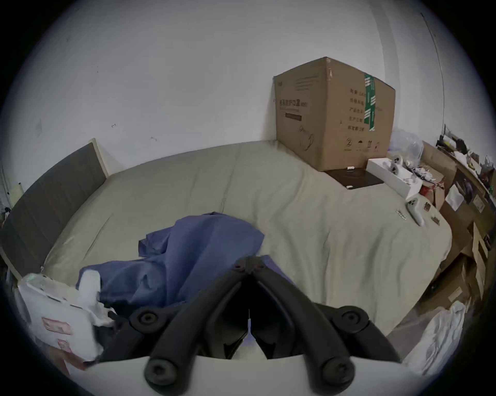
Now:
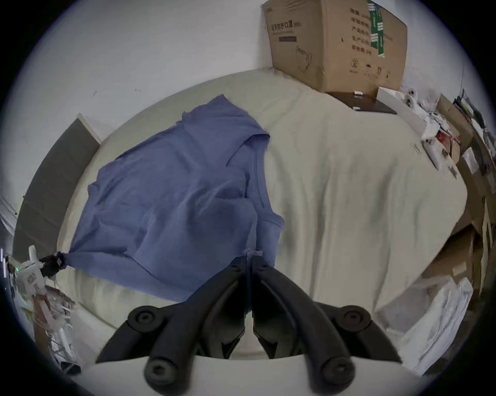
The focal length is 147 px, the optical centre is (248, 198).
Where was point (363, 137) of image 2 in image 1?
[355, 215]
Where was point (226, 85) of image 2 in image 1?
[236, 157]
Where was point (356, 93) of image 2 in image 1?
[348, 168]
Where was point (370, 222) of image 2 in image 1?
[360, 286]
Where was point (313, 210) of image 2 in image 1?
[317, 283]
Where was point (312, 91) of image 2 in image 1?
[312, 170]
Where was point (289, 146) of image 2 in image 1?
[297, 229]
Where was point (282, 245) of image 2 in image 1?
hidden
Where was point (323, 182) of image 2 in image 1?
[324, 260]
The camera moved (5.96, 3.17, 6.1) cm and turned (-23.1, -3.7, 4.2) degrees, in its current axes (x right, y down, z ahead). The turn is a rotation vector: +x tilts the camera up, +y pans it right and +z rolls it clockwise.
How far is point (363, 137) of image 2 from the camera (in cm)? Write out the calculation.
Match in image 1: (355, 215)
Lens distortion: too large to triangulate
Estimated depth ~ 25.3 cm
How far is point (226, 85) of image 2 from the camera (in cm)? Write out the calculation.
Match in image 1: (236, 157)
Lens distortion: too large to triangulate
Estimated depth ~ 57.2 cm
